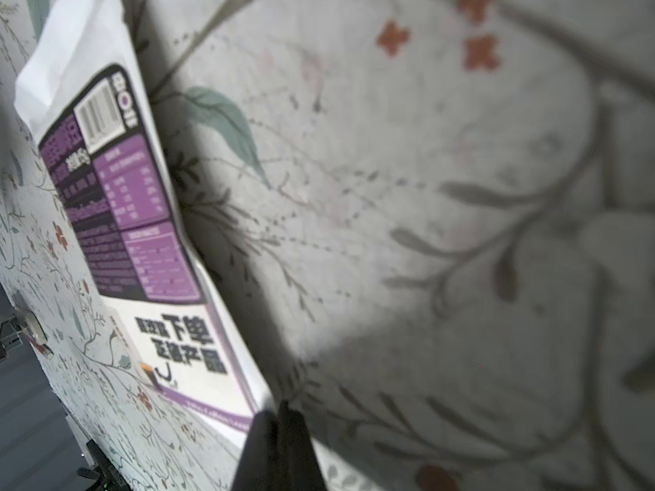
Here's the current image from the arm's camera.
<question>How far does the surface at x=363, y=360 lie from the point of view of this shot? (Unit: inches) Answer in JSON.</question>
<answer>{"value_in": 3.1}</answer>
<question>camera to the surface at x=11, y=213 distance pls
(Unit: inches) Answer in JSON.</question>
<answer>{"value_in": 10.1}</answer>
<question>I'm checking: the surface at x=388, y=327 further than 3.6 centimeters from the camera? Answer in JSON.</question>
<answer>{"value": true}</answer>
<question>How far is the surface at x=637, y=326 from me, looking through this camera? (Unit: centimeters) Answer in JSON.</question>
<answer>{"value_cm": 4.7}</answer>
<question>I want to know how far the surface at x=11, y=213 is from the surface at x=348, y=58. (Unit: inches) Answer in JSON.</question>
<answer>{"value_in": 12.5}</answer>
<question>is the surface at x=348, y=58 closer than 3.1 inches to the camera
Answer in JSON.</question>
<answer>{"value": true}</answer>
